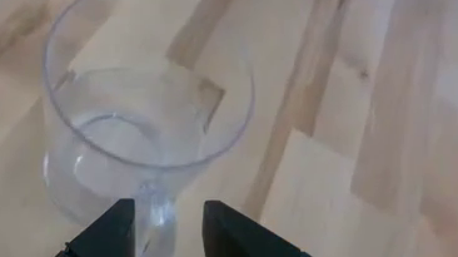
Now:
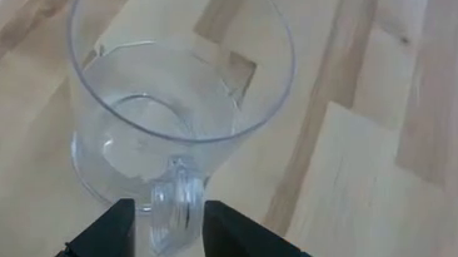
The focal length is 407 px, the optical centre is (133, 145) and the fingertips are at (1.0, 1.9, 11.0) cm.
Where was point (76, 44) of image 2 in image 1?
[52, 64]
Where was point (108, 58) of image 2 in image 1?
[80, 80]
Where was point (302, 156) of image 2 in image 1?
[264, 178]
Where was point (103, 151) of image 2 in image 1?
[74, 170]
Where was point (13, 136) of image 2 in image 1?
out of view
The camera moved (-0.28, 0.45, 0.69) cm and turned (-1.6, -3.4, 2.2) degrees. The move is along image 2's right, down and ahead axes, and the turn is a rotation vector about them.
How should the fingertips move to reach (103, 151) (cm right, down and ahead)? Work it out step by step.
Match in image 1: (74, 170)
Lens distortion: small
Corrected for the turn = (74, 170) rotated by (1.6, 3.4, -2.2) degrees = (99, 160)
Shift in y = 160 - 151 = 9 px, too small to triangulate
Depth by eye ≈ 18.7 cm
Right of the camera = (x - centre x) * depth / focal length = (103 - 133) * 18.7 / 407 = -1.4 cm
Down from the camera = (y - centre y) * depth / focal length = (151 - 145) * 18.7 / 407 = 0.3 cm
From the fingertips = (right, down, depth) - fingertips = (-1.4, 0.3, 18.7) - (1.0, 1.9, 11.0) = (-2.4, -1.6, 7.7) cm
Between the fingers? no
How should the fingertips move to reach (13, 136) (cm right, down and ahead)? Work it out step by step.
Match in image 1: out of view, so can't triangulate
Depth by eye ≈ 19.2 cm
Right of the camera = (x - centre x) * depth / focal length = (13 - 133) * 19.2 / 407 = -5.7 cm
Down from the camera = (y - centre y) * depth / focal length = (136 - 145) * 19.2 / 407 = -0.4 cm
From the fingertips = (right, down, depth) - fingertips = (-5.7, -0.4, 19.2) - (1.0, 1.9, 11.0) = (-6.7, -2.3, 8.2) cm
Between the fingers? no
